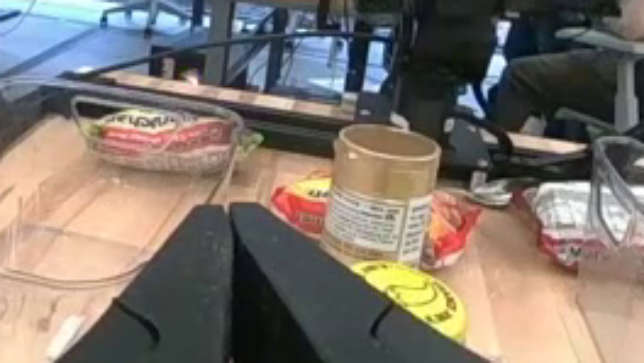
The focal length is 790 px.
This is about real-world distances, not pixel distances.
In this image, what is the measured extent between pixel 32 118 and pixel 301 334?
72.5 centimetres

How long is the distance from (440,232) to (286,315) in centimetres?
50.5

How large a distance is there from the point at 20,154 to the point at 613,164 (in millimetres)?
469

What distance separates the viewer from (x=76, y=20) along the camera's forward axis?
4643 mm

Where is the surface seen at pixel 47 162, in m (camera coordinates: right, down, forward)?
(-0.238, -0.015, 0.660)

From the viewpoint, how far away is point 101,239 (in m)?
0.545

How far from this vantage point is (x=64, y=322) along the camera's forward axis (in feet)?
1.051

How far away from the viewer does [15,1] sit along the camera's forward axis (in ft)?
15.145

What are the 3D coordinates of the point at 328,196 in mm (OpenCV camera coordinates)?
(2, 9, 548)

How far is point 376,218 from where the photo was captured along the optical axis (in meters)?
0.504

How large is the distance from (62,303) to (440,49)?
0.494 m

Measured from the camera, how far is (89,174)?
652 mm

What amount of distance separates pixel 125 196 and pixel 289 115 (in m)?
0.262

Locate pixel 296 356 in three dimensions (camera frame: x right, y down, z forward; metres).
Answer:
(-0.003, 0.016, 0.075)

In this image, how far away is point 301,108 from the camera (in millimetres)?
888

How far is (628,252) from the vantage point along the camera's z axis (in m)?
0.540

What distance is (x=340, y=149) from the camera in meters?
0.515

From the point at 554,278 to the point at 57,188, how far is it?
1.239 feet
